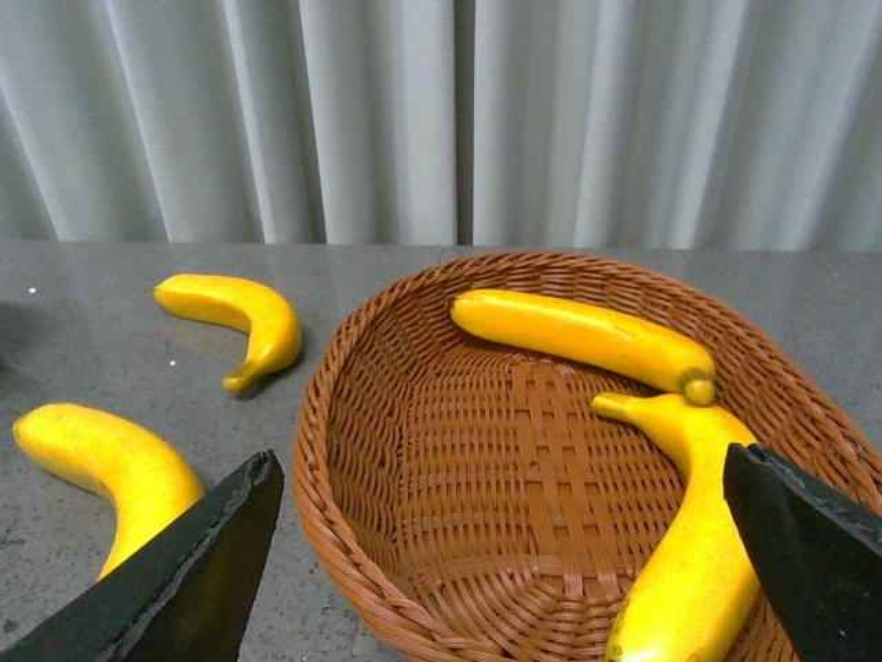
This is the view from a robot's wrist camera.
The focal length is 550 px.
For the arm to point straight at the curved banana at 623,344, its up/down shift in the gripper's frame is 11.1 centimeters down.
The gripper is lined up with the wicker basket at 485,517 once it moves 1.4 centimeters right and 14.9 centimeters down.
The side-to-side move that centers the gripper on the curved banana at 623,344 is 10.8 centimeters right.
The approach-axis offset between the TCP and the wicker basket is 12.0 centimeters.
